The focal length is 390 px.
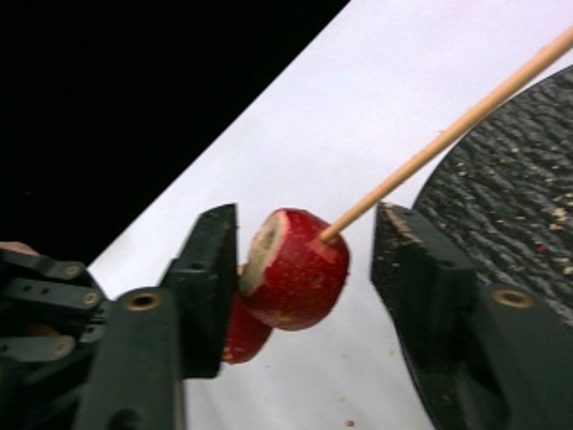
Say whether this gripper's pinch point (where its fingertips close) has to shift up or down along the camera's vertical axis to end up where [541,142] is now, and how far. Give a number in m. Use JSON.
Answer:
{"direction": "up", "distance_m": 0.039}

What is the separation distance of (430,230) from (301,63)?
0.424 meters

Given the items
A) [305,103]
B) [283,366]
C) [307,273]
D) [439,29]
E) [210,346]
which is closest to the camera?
[210,346]

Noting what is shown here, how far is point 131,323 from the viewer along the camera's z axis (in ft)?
0.204

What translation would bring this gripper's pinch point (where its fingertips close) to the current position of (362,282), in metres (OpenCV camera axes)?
(0.033, 0.029, 0.095)

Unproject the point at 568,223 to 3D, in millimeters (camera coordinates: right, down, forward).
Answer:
(110, 3, 152)

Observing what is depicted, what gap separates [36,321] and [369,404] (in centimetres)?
15.7

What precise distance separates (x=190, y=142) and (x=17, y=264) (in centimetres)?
99.0

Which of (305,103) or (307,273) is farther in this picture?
(305,103)

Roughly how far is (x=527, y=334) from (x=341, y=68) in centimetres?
36.9

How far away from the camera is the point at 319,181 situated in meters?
0.288

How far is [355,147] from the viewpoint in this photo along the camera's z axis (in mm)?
287

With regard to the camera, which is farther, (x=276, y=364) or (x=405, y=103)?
(x=405, y=103)

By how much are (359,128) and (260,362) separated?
7.32 inches

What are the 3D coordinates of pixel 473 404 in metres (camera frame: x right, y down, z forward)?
(0.031, 0.032, 0.065)

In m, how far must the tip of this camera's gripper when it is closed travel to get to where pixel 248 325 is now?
0.038

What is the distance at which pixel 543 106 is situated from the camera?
7.12 inches

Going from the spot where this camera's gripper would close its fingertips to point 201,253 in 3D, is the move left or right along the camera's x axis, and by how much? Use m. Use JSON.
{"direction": "left", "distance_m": 0.025}

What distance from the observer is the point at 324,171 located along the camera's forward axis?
0.961 ft

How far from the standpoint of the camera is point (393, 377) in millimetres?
168

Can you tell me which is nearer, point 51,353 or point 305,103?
point 51,353

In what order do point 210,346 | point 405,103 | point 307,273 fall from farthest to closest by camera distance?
1. point 405,103
2. point 307,273
3. point 210,346

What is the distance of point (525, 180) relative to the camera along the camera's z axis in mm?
171

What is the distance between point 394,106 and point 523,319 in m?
0.250

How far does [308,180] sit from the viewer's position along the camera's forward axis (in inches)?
11.79

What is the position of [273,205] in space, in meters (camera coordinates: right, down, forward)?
(-0.011, -0.008, 0.308)

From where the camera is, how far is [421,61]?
12.05 inches
